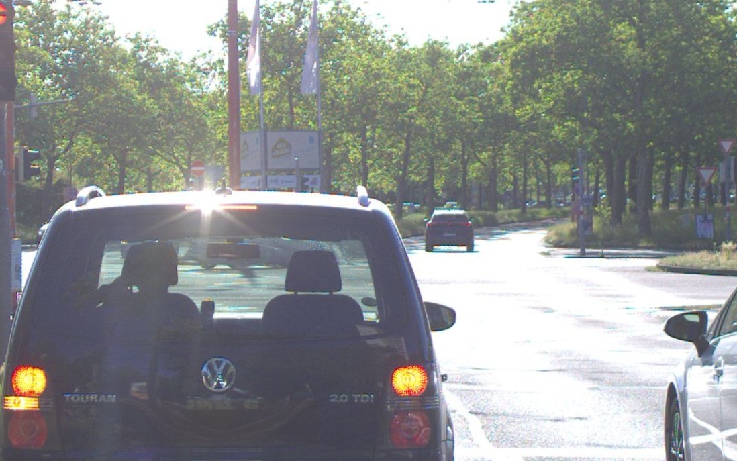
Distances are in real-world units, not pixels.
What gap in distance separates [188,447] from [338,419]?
0.55 metres

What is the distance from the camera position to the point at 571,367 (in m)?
24.6

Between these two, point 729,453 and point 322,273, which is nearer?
point 322,273

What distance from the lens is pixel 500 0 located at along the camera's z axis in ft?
134

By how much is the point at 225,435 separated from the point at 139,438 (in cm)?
31

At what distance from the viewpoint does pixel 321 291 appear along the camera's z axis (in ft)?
26.5

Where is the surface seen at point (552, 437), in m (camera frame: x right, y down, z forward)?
(1.29, 1.44, 16.15)

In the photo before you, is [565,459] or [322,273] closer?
[322,273]

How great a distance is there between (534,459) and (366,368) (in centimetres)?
685

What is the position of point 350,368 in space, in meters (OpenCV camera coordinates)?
(-0.06, 0.48, 7.99)

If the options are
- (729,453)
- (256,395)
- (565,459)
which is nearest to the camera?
(256,395)

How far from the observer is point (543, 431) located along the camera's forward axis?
54.9ft

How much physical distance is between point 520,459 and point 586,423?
2938 mm

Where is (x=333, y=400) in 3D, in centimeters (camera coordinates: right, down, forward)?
(-12, 58, 794)

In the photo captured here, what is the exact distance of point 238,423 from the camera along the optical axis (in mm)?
8068

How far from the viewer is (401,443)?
801 cm

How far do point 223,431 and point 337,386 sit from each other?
43 centimetres

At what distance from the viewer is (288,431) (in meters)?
8.09

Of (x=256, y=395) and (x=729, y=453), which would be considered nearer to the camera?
(x=256, y=395)

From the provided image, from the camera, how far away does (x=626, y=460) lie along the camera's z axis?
48.2 feet

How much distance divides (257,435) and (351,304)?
55cm

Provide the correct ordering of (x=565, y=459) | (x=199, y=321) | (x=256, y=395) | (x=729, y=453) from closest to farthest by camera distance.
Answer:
(x=256, y=395) → (x=199, y=321) → (x=729, y=453) → (x=565, y=459)

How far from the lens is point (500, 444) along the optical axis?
15621 mm
